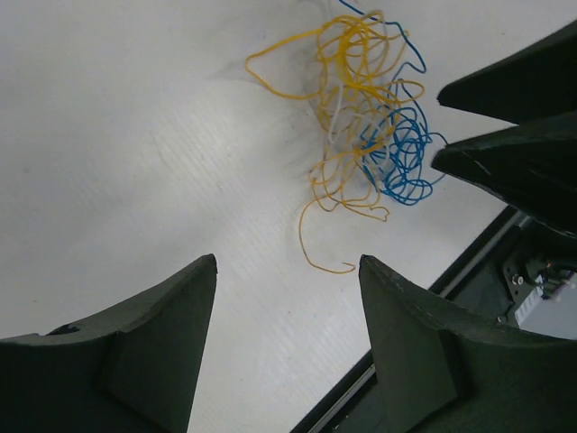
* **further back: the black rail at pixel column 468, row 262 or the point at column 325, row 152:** the black rail at pixel column 468, row 262
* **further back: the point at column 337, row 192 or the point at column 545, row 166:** the point at column 337, row 192
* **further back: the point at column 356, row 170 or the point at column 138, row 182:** the point at column 356, row 170
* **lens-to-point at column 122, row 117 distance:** 22.9 cm
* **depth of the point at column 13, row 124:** 20.3 cm
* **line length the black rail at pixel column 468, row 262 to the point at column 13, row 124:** 44.2 cm
